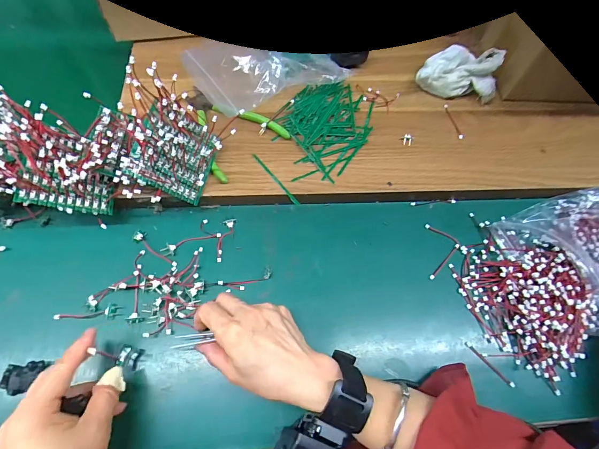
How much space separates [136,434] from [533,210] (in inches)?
19.87

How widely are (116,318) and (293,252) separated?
19.9 centimetres

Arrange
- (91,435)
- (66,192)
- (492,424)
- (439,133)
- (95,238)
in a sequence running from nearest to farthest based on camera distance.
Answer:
(91,435)
(492,424)
(66,192)
(95,238)
(439,133)

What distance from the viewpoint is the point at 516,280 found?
374 mm

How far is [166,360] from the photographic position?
0.334 m

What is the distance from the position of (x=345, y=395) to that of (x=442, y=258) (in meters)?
0.205

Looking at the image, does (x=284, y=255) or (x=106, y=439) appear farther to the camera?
(x=284, y=255)

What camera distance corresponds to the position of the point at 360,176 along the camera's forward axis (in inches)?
15.92

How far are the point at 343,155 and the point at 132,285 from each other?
0.930 feet

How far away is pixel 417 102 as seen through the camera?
455 mm

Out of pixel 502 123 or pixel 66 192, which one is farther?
pixel 502 123

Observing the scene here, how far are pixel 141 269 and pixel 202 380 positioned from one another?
135 millimetres

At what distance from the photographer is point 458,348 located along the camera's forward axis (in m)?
0.356

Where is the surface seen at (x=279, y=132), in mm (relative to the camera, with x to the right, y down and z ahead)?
(-25, -115, 415)

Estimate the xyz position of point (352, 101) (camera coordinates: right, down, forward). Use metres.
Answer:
(0.072, -0.166, 0.448)

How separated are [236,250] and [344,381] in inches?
7.15

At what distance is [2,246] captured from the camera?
368mm

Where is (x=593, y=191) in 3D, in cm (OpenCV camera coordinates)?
(36.1, -4.0, 41.0)

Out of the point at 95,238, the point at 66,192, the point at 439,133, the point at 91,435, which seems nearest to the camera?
the point at 91,435

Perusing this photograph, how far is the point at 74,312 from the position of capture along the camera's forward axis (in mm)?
346

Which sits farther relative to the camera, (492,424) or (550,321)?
(550,321)

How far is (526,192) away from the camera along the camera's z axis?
428 millimetres

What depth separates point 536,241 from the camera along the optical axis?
0.392 metres
